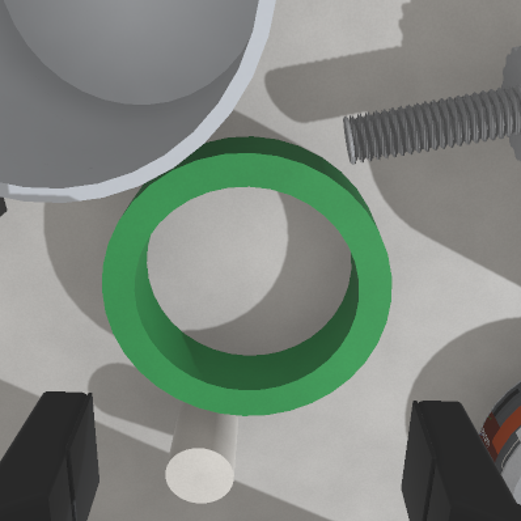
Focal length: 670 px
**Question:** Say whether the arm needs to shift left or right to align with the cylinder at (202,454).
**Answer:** Left

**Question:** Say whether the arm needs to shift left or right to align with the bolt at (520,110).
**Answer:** Right

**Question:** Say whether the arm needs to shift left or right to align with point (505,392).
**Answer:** Right

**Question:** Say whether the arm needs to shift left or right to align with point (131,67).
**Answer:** Left

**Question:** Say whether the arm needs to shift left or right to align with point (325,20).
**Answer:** Right

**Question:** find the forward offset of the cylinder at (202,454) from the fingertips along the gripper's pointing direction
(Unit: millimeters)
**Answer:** 77 mm

